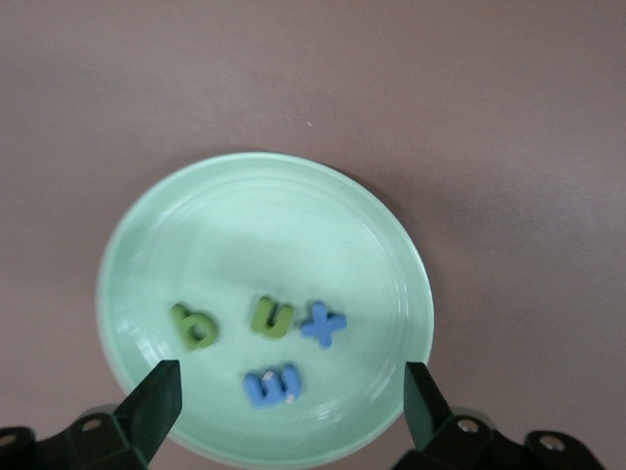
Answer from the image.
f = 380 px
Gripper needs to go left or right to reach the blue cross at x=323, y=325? right
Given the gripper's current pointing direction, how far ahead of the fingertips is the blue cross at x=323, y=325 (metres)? ~0.077 m
